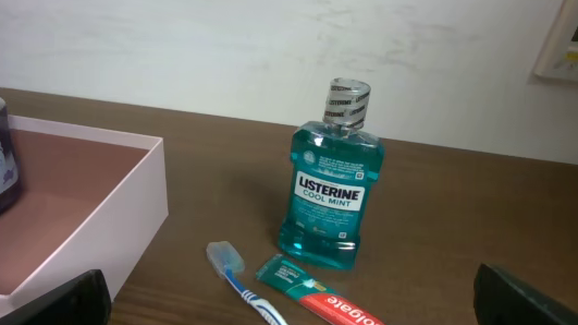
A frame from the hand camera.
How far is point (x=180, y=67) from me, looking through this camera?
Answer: The camera is 23.6 inches from point (x=180, y=67).
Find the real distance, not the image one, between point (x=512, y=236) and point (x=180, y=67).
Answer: It's about 21.4 inches.
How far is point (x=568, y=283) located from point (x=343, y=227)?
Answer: 9.9 inches or so.
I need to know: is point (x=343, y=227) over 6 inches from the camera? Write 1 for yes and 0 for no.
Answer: 1
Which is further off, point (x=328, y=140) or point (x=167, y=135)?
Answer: I think point (x=167, y=135).
